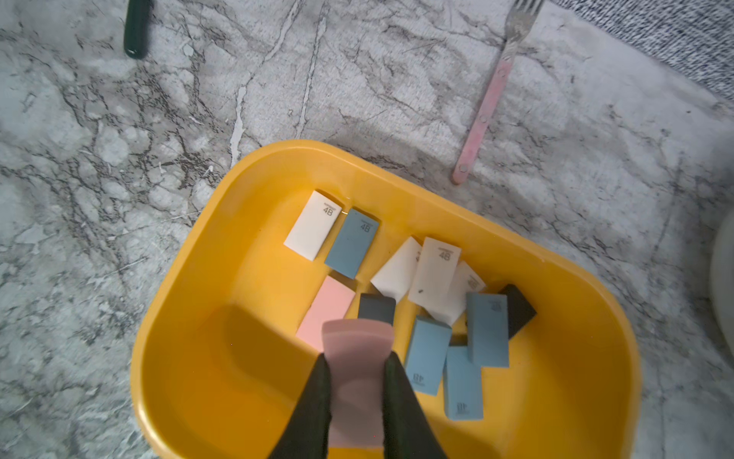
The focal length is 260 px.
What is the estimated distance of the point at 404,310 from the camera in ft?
0.626

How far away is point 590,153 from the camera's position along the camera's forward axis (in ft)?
0.758

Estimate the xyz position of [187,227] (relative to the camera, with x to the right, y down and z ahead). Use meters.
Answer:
(-0.134, 0.003, 0.201)

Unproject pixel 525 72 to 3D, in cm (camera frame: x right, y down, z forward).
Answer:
(15.9, -13.3, 24.4)

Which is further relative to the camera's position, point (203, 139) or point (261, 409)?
point (203, 139)

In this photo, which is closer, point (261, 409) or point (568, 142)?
point (261, 409)

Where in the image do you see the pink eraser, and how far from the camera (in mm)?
(358, 345), 81 mm

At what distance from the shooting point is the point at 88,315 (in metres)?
0.186

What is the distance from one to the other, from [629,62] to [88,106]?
49.9cm

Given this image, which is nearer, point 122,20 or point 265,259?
point 265,259

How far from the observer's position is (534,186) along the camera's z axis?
222 millimetres

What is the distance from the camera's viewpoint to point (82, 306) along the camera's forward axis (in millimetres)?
187

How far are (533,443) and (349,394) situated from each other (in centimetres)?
16.5

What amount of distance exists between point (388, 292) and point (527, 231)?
129 mm

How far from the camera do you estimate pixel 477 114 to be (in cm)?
22.4

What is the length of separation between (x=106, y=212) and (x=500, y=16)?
38.9cm

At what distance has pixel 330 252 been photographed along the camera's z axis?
7.38 inches

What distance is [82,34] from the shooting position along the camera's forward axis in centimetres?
22.7
